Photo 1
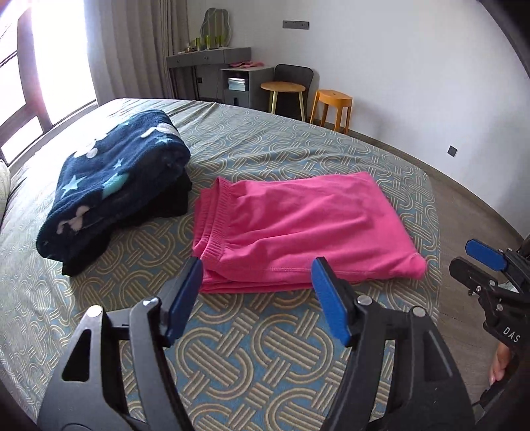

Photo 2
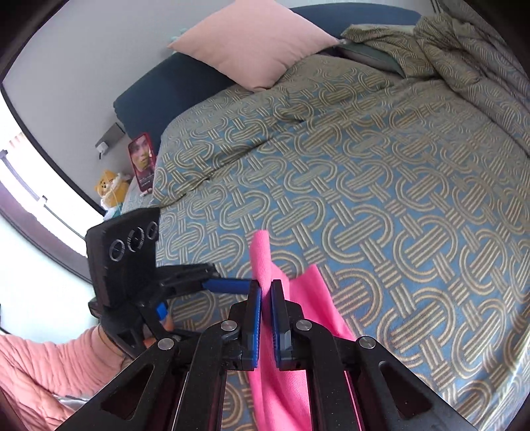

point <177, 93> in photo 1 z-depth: 2.24 metres
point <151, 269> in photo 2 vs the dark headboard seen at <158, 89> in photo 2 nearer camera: point <151, 269> in photo 2
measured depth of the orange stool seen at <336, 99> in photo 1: 1.35 metres
